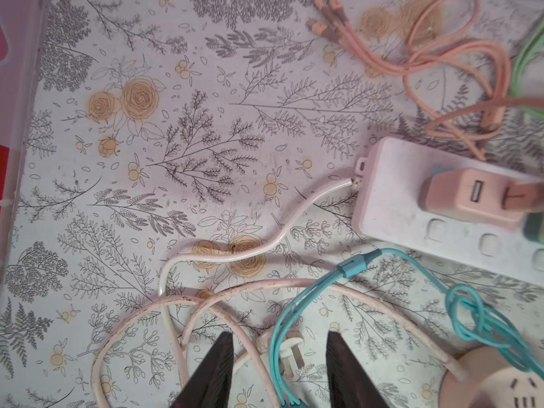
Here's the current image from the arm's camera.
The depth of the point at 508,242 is 17cm.
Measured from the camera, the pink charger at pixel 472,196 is 13cm away.
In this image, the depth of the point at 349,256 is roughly 21cm.
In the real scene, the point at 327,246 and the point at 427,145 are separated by 13cm, point to point.
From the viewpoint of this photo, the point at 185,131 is 23cm away.
